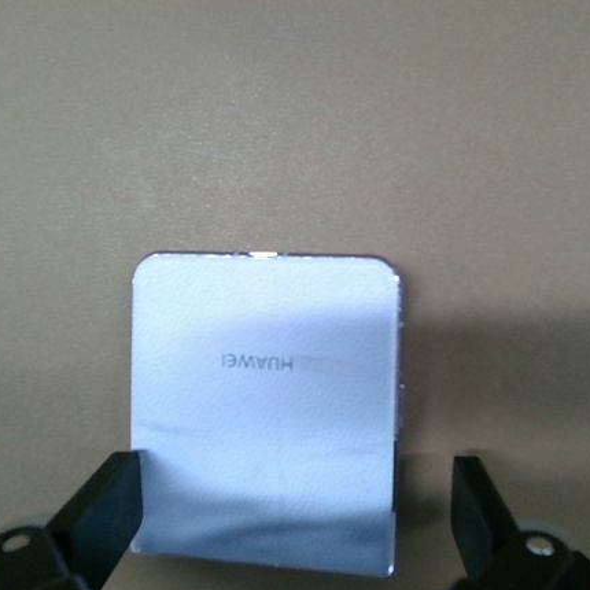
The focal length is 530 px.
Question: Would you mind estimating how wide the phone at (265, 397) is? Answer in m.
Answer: 0.073 metres.

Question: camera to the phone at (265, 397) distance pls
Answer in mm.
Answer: 140 millimetres.

